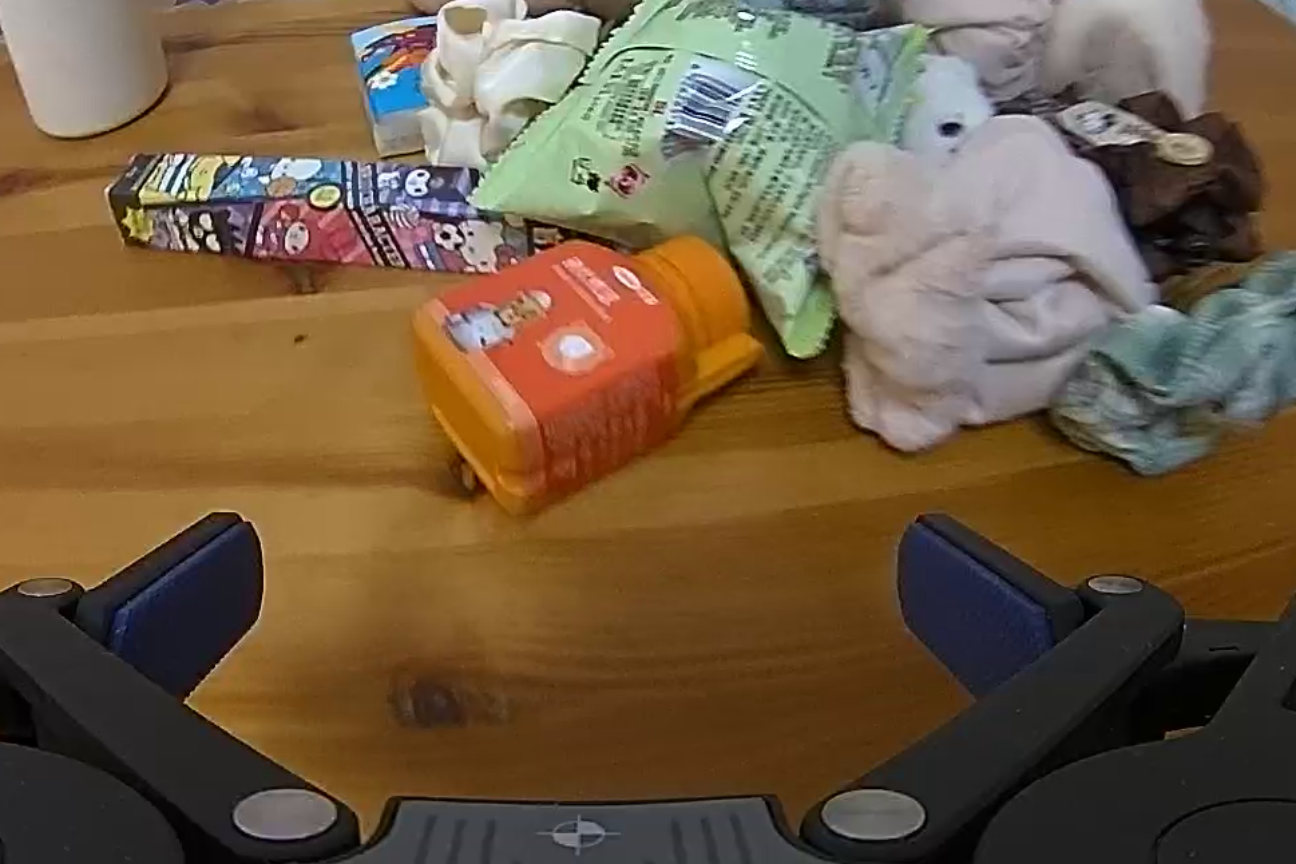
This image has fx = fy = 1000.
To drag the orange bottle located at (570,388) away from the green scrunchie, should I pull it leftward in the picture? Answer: Yes
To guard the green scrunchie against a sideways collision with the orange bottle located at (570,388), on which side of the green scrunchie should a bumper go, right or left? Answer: Left
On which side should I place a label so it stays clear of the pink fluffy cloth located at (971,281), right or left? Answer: Left
